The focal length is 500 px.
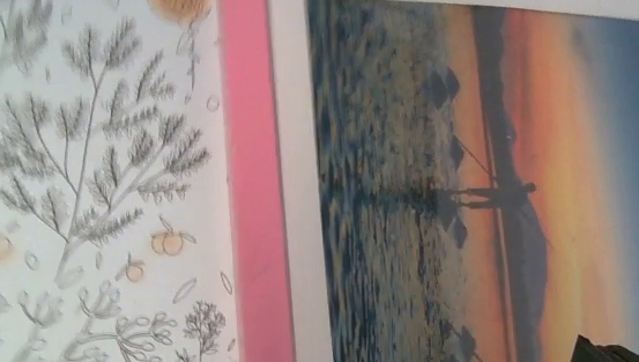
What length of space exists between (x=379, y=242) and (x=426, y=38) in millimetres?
112

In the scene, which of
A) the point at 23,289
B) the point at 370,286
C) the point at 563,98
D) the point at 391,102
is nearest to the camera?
the point at 23,289

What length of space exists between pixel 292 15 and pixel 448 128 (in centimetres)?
9.8

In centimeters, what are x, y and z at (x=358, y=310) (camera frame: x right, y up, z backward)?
(1.9, -6.1, -23.1)

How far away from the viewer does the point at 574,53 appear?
0.300 meters

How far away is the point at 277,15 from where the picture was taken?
24.8 centimetres

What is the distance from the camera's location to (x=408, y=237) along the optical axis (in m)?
0.245

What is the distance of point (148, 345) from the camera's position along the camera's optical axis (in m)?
0.210

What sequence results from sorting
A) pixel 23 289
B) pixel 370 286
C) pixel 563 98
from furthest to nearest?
pixel 563 98 > pixel 370 286 > pixel 23 289

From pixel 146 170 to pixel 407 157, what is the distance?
0.126m

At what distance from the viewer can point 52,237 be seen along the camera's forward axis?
0.208m

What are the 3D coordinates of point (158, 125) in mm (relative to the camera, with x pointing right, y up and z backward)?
(-74, 25, -228)

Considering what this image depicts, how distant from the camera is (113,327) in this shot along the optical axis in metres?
0.208

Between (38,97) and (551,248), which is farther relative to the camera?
(551,248)

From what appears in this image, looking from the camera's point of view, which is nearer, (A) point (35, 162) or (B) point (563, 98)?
(A) point (35, 162)

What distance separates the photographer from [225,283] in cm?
22.3

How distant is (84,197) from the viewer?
8.45 inches

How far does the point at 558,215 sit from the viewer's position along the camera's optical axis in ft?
0.894

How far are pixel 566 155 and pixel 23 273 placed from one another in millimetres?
280

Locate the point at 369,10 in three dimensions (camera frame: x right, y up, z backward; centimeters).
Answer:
(2.5, 8.7, -26.1)

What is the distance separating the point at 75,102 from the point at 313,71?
0.110 m

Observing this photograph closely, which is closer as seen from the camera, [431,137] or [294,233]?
[294,233]

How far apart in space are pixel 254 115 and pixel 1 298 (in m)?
0.133
